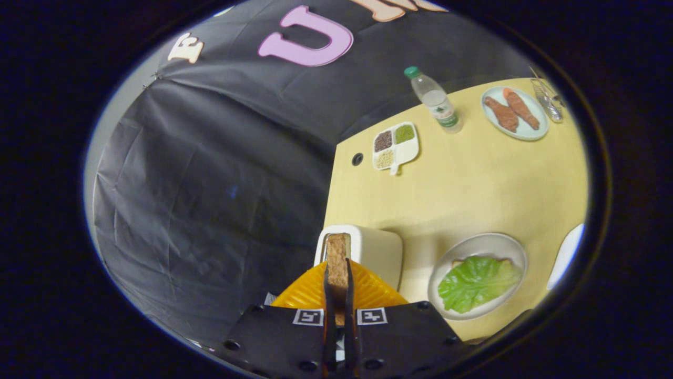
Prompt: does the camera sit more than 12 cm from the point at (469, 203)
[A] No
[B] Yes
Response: [B]

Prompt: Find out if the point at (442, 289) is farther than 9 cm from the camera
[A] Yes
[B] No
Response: [A]

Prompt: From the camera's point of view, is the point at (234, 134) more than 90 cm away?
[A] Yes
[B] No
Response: [B]

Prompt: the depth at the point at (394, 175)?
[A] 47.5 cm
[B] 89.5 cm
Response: [A]

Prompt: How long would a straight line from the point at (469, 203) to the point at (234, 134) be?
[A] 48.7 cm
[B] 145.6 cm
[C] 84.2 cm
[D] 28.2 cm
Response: [C]

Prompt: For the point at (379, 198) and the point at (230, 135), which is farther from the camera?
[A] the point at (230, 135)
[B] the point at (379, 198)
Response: [A]

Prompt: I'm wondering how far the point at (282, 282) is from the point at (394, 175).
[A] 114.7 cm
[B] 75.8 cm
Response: [B]

